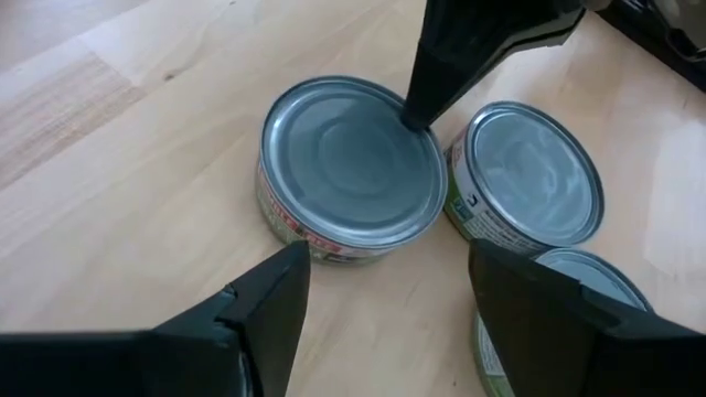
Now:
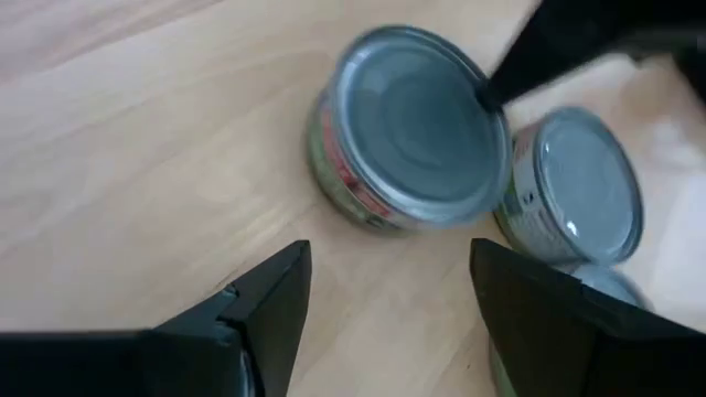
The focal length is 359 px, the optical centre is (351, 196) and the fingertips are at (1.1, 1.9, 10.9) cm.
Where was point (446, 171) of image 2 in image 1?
[386, 196]
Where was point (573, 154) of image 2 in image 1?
[508, 145]
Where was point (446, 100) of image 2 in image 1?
[373, 132]
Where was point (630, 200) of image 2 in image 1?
[584, 176]
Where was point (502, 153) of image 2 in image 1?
[437, 165]
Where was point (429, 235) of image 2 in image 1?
[388, 258]
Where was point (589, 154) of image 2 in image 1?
[527, 141]
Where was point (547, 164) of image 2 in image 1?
[483, 162]
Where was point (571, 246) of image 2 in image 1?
[530, 238]
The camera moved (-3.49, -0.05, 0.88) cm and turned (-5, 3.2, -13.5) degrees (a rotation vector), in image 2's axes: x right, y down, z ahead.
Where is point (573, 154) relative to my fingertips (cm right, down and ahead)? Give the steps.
In image 1: (508, 145)
Lens distortion: small
With the camera's turn undone = (508, 145) rotated by (5, -3.2, 13.5) degrees = (498, 150)
Shift in x = 498 - 573 = -75 px
Pixels from centre = 498 - 351 = 147 px
Depth = (focal length × move right - pixels from centre × move ahead) / shift = (359 × (-3.49) - 147 × 0.88) / (-75) = (-1252.91 - 129.36) / (-75) = -1382.27 / (-75) = 18.4 cm
Right of the camera = (x - centre x) × depth / focal length = (573 - 351) × 18.4 / 359 = 11.4 cm
Down from the camera = (y - centre y) × depth / focal length = (154 - 196) × 18.4 / 359 = -2.2 cm
From the fingertips = (right, down, depth) - fingertips = (11.4, -2.2, 18.4) - (1.1, 1.9, 10.9) = (10.3, -4.1, 7.5) cm
Between the fingers? no
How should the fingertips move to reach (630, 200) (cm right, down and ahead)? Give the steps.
In image 1: (584, 176)
Lens distortion: small
With the camera's turn undone = (584, 176) rotated by (5, -3.2, 13.5) degrees = (559, 197)
Shift in x = 559 - 630 = -71 px
Pixels from centre = 559 - 351 = 208 px
Depth = (focal length × move right - pixels from centre × move ahead) / shift = (359 × (-3.49) - 208 × 0.88) / (-71) = (-1252.91 - 183.04) / (-71) = -1435.95 / (-71) = 20.2 cm
Right of the camera ≈ 15.9 cm
Down from the camera ≈ 0.2 cm
From the fingertips = (right, down, depth) - fingertips = (15.9, 0.2, 20.2) - (1.1, 1.9, 10.9) = (14.8, -1.7, 9.3) cm
Between the fingers? no
